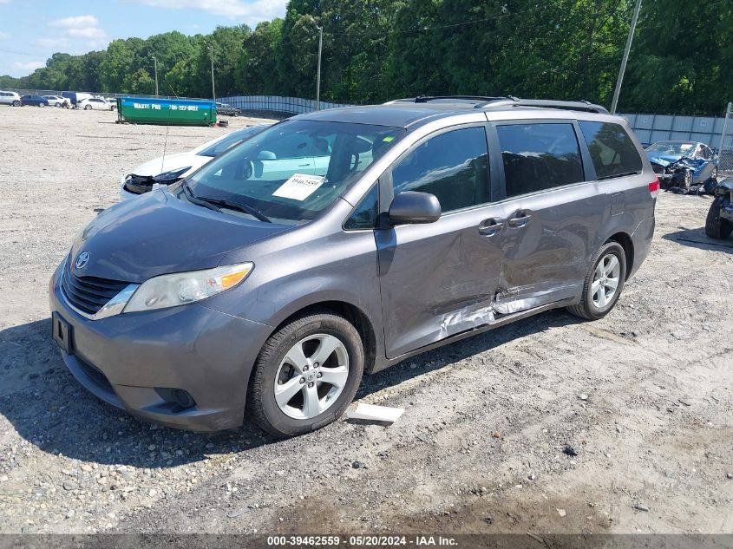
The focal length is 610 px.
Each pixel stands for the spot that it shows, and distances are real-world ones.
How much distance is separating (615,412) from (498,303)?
1.08 meters

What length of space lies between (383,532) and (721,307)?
5.14 metres

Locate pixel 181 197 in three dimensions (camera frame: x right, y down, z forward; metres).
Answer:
(-1.27, -0.53, 4.21)

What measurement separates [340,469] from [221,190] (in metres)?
1.99

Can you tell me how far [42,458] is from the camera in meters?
3.25

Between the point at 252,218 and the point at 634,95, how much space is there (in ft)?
151

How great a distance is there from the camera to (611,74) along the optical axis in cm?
4594

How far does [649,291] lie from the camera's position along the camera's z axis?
677 centimetres

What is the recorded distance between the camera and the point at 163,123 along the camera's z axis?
40094 millimetres

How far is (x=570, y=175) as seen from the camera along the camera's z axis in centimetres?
500

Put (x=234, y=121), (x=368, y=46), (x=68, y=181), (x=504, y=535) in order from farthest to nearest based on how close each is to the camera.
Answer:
(x=368, y=46), (x=234, y=121), (x=68, y=181), (x=504, y=535)

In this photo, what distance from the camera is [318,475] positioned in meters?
3.26

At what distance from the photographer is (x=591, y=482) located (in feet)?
10.9

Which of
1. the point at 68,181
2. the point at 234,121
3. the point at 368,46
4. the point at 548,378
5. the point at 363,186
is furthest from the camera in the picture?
the point at 368,46

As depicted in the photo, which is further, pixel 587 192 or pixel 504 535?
pixel 587 192

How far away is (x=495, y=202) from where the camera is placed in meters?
4.35

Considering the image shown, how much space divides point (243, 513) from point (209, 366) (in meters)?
0.73

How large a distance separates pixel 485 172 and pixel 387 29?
234ft

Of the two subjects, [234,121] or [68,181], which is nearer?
[68,181]

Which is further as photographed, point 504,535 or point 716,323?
point 716,323

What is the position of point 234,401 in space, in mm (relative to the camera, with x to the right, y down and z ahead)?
(-696, 673, 3230)

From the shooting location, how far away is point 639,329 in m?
5.64

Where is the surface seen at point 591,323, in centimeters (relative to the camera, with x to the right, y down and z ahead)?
(210, 46, 572)
